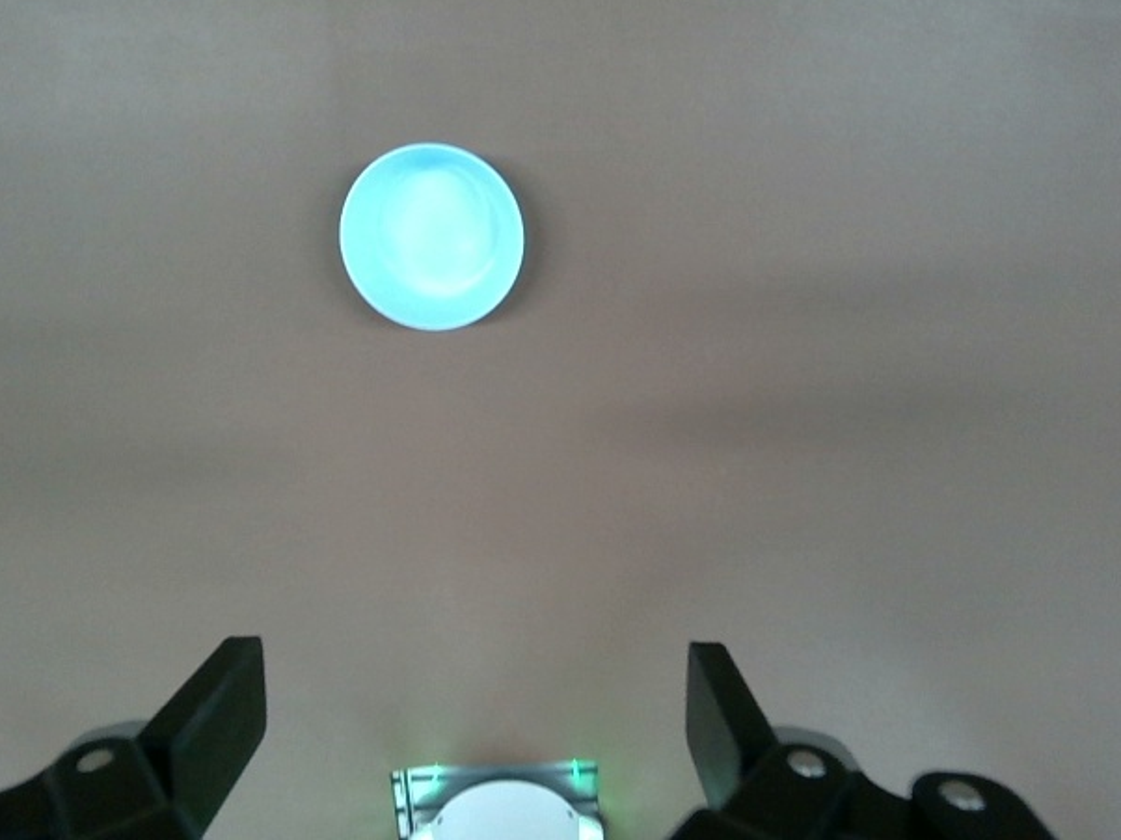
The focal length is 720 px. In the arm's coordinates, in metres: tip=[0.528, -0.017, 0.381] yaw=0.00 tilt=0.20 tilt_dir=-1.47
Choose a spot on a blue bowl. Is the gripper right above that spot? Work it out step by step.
Blue bowl: at (432, 233)
Where the gripper would land: (497, 311)
Gap right in the picture ≈ -0.044 m
Gap up in the picture ≈ 0.058 m
Picture right, in the arm's axes = (cos(yaw), sin(yaw)) = (cos(0.00), sin(0.00)) = (1.000, 0.000)
Picture up, in the arm's axes = (-sin(yaw), cos(yaw)) = (0.000, 1.000)
Move = gap right × picture right + gap up × picture up = -0.044 × (1.000, 0.000) + 0.058 × (0.000, 1.000) = (-0.044, 0.058) m
Target = tip + move = (0.528, -0.017) + (-0.044, 0.058) = (0.484, 0.041) m
Distance to move = √((-0.044)² + 0.058²) = 0.073 m
Lined up (within 0.02 m)? 0.073 ≥ 0.02, so no
